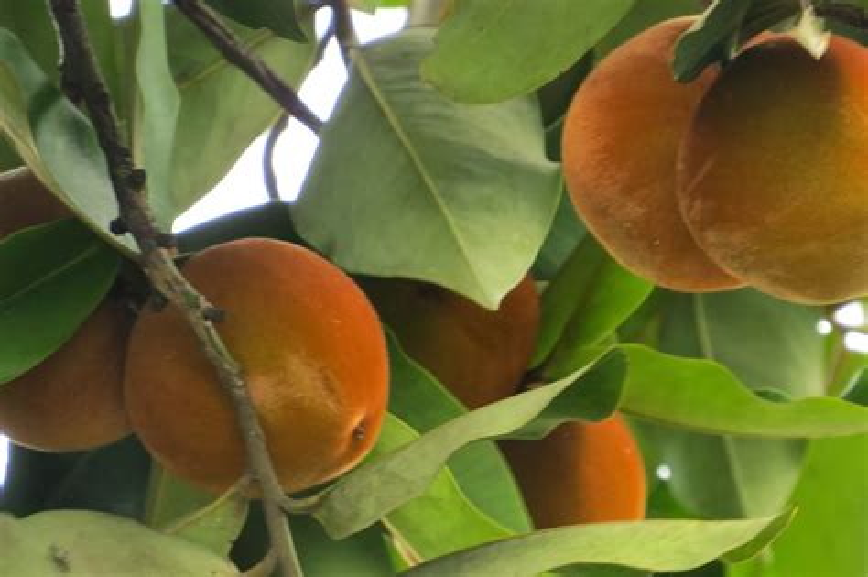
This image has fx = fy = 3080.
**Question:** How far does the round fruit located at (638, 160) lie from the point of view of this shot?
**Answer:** About 91.4 centimeters

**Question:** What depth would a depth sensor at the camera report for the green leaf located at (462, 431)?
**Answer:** About 86.6 centimeters

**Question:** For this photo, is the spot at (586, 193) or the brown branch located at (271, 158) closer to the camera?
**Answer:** The spot at (586, 193)

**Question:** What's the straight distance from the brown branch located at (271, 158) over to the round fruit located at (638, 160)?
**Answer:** About 30.2 centimeters

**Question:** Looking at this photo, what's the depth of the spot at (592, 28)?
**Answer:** About 93.1 centimeters

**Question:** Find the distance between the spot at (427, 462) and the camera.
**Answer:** About 86.7 centimeters

